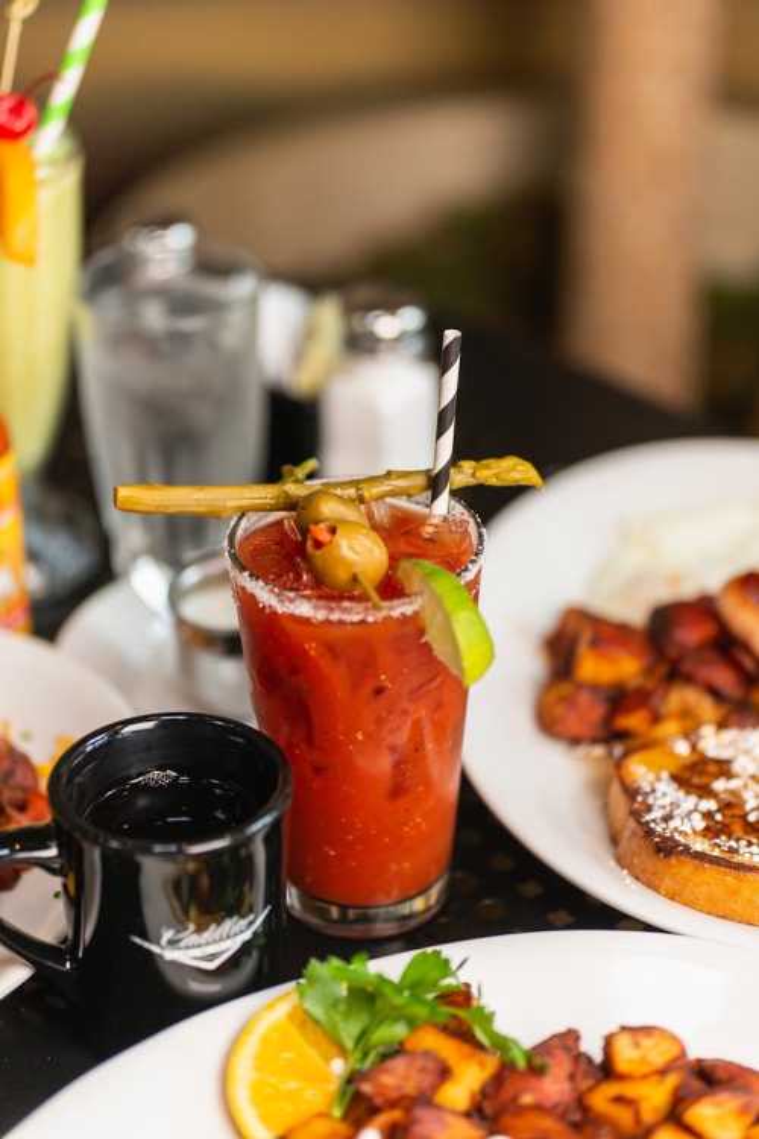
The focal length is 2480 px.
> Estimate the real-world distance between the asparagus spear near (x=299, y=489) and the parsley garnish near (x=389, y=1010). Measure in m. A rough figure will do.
Around 0.18 m.
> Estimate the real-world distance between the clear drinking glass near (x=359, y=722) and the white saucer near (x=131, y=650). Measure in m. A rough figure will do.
Around 0.25 m.
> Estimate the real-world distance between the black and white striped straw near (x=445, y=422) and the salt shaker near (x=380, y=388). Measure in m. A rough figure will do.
Around 0.38 m.
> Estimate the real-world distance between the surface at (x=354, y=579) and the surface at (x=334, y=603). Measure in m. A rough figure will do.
Around 0.01 m.
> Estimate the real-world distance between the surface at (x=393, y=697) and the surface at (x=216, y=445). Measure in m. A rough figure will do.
Around 0.39 m.
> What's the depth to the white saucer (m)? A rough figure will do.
Its depth is about 1.07 m.
